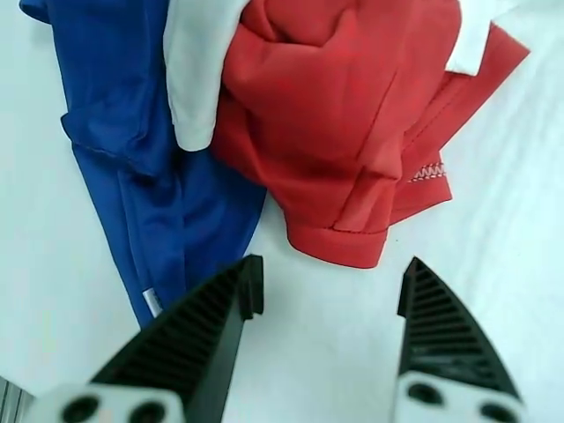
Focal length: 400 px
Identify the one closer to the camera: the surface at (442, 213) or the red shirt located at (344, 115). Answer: Comparing how far the surface at (442, 213) and the red shirt located at (344, 115) are from the camera, the nearer is the red shirt located at (344, 115).
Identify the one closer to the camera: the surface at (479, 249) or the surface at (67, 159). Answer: Comparing how far the surface at (479, 249) and the surface at (67, 159) are from the camera, the nearer is the surface at (479, 249).
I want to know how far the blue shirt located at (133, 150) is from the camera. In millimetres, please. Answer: In camera coordinates, the blue shirt located at (133, 150) has a depth of 196 millimeters.
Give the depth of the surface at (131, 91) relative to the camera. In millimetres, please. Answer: The scene depth at the surface at (131, 91) is 192 millimeters.
